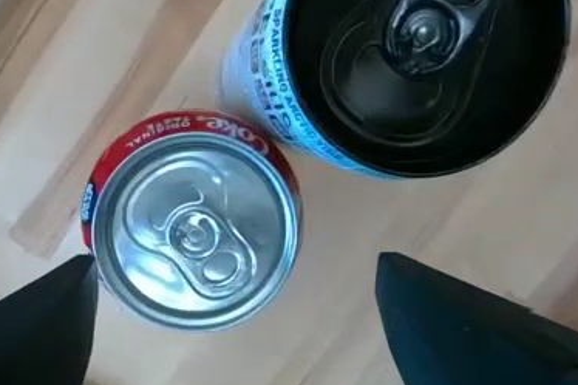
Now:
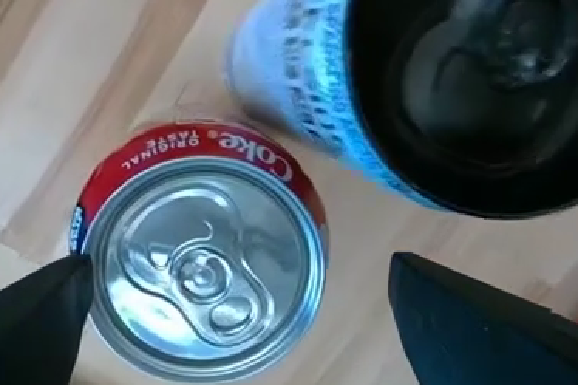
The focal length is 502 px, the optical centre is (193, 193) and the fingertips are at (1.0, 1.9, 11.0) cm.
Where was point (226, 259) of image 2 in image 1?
[214, 220]
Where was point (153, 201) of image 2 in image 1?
[153, 172]
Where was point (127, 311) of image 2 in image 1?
[131, 268]
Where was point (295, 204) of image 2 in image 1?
[272, 173]
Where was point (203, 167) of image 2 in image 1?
[194, 143]
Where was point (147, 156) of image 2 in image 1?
[147, 136]
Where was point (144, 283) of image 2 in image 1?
[145, 242]
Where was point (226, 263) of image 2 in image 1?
[215, 223]
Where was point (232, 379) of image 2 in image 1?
[222, 327]
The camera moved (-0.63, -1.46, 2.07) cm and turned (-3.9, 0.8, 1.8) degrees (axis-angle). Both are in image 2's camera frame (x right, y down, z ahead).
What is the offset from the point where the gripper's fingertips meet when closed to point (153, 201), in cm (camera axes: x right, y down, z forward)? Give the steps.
Same point in image 1: (153, 172)
Lens distortion: small
Without the rotation = (153, 172) rotated by (3.9, -0.8, -1.8) degrees = (145, 139)
Disparity in y = 139 − 201 = -62 px
Pixels from centre = 139 − 193 = -54 px
Depth = (focal length × move down − pixels from centre × move ahead) ÷ disparity = (502 × (-1.46) − (-54) × 2.07) ÷ (-62) = (-732.92 − (-111.78)) ÷ (-62) = -621.14 ÷ (-62) = 10.0 cm
Right of the camera = (x − centre x) × depth ÷ focal length = (153 − 193) × 10.0 ÷ 502 = -0.8 cm
Down from the camera = (y − centre y) × depth ÷ focal length = (201 − 193) × 10.0 ÷ 502 = 0.2 cm
From the fingertips = (right, down, depth) − fingertips = (-0.8, 0.2, 10.0) − (1.0, 1.9, 11.0) = (-1.8, -1.7, -1.0) cm
Between the fingers? no
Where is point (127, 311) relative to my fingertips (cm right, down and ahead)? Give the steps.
Same point in image 1: (131, 268)
Lens distortion: small
Without the rotation = (131, 268) rotated by (3.9, -0.8, -1.8) degrees = (126, 235)
Disparity in y = 235 − 311 = -76 px
Pixels from centre = 235 − 193 = 42 px
Depth = (focal length × move down − pixels from centre × move ahead) ÷ disparity = (502 × (-1.46) − 42 × 2.07) ÷ (-76) = (-732.92 − 86.94) ÷ (-76) = -819.86 ÷ (-76) = 10.8 cm
Right of the camera = (x − centre x) × depth ÷ focal length = (127 − 193) × 10.8 ÷ 502 = -1.4 cm
Down from the camera = (y − centre y) × depth ÷ focal length = (311 − 193) × 10.8 ÷ 502 = 2.5 cm
From the fingertips = (right, down, depth) − fingertips = (-1.4, 2.5, 10.8) − (1.0, 1.9, 11.0) = (-2.4, 0.6, -0.2) cm
Between the fingers? maybe
